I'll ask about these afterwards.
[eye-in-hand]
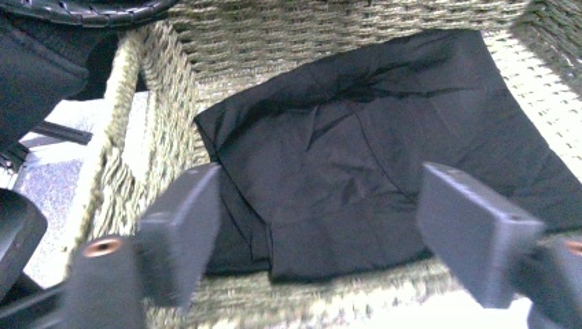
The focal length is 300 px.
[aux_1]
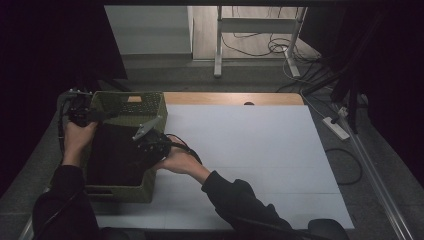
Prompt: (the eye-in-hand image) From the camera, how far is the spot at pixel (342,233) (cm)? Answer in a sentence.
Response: From where the picture was taken, the spot at pixel (342,233) is about 19.7 cm away.

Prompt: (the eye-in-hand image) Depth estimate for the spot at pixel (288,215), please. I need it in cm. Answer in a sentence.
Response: The spot at pixel (288,215) has a depth from the camera of 20.7 cm.

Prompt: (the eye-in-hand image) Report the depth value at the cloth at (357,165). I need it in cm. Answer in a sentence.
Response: The cloth at (357,165) has a depth from the camera of 22.6 cm.

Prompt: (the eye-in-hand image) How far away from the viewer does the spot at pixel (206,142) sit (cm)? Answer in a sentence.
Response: The camera depth at the spot at pixel (206,142) is 26.3 cm.

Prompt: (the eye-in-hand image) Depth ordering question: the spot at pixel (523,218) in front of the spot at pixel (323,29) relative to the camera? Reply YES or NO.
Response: YES

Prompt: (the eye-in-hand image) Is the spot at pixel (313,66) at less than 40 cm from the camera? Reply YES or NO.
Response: YES

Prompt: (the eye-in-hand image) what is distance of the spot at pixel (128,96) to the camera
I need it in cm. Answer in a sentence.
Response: The spot at pixel (128,96) lies at roughly 16.6 cm from the camera.

